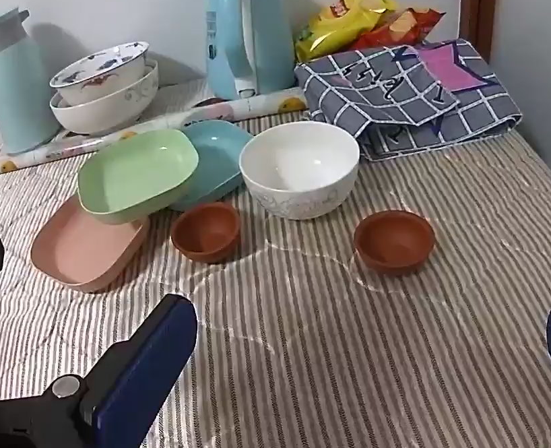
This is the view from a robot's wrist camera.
- How far is the spot at pixel (x=355, y=220) from me, looking through this camera?
- approximately 16.3 inches
- How far is the spot at pixel (x=191, y=426) from me, looking through this camera?
- approximately 11.4 inches
- How far is the spot at pixel (x=375, y=384) from me, looking through this camera?
- approximately 11.5 inches
- How far is the spot at pixel (x=521, y=213) from me, looking through this camera?
- approximately 14.9 inches
- How far is the spot at pixel (x=381, y=292) from me, looking through this camera?
- approximately 13.7 inches
- How far is the spot at pixel (x=209, y=333) from me, looking through this camera?
- approximately 13.7 inches
